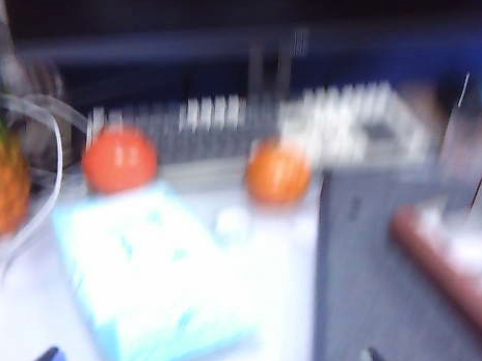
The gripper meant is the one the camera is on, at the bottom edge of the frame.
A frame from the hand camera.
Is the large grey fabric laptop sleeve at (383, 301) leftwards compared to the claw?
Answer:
no
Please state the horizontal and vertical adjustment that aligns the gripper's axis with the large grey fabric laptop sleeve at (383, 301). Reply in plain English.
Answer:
The in-plane displacement from the gripper axis to the large grey fabric laptop sleeve at (383, 301) amounts to 0.115 meters right and 0.216 meters down.
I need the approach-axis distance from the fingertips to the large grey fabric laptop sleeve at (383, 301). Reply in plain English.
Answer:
The fingertips would draw level with the large grey fabric laptop sleeve at (383, 301) after a forward move of 0.232 meters.
